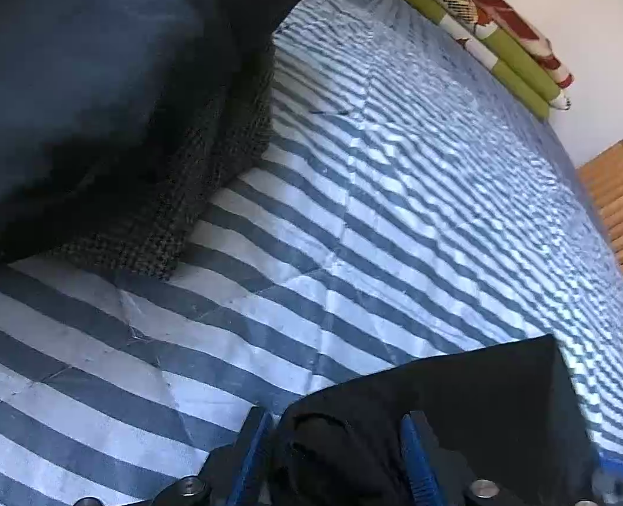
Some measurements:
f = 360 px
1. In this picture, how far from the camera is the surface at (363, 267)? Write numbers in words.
One hundred ninety-eight millimetres.
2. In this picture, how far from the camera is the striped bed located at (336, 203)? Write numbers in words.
Two hundred thirteen millimetres.
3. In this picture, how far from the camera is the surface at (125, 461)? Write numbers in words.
Ninety-five millimetres.
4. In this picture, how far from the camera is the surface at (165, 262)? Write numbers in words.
One hundred thirty-six millimetres.
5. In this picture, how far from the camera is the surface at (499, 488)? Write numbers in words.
Sixty millimetres.
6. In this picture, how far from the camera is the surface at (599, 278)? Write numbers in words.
Five hundred twelve millimetres.
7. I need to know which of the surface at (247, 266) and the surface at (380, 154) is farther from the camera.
The surface at (380, 154).
